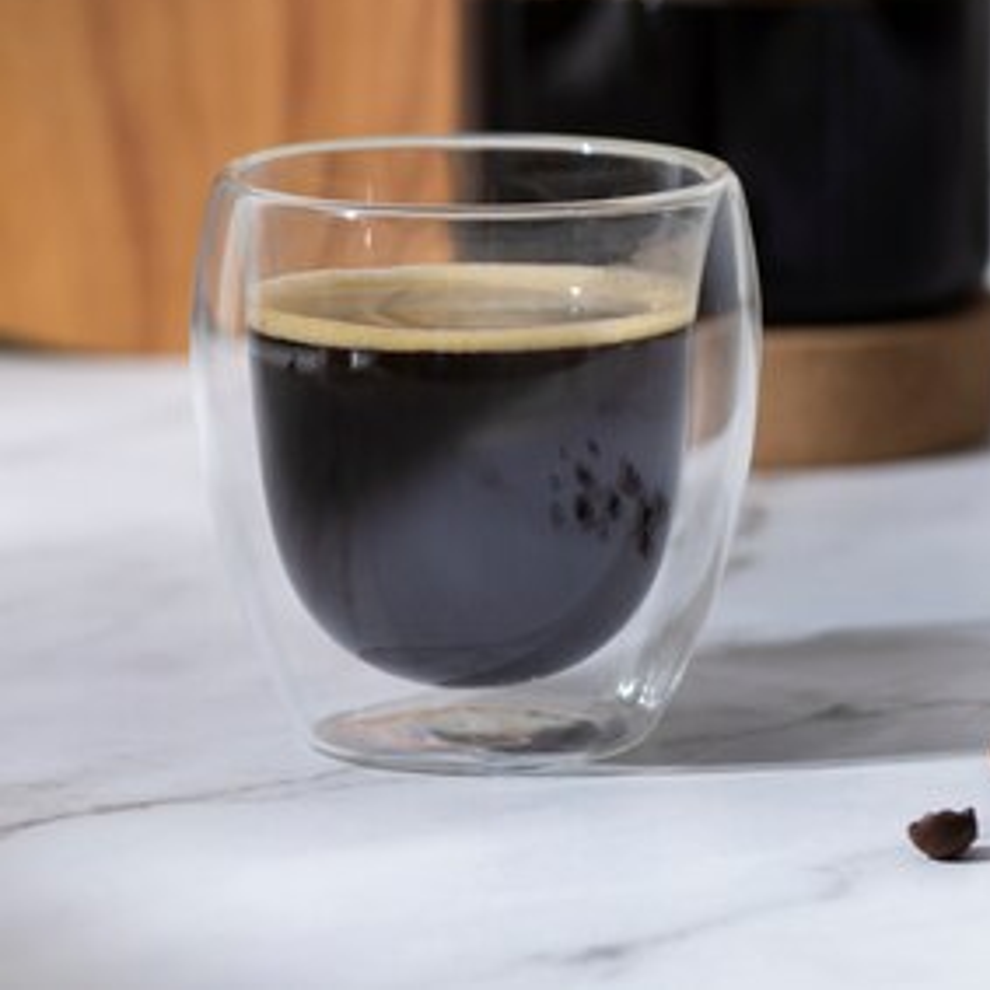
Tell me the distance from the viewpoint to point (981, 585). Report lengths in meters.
0.925m
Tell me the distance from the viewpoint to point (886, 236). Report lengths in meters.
1.001m
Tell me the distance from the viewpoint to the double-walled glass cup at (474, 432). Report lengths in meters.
0.821m
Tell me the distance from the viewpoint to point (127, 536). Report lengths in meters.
0.955m
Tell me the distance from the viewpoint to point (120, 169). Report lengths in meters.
1.094m
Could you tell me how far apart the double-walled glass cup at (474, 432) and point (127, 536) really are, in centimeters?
15.1cm
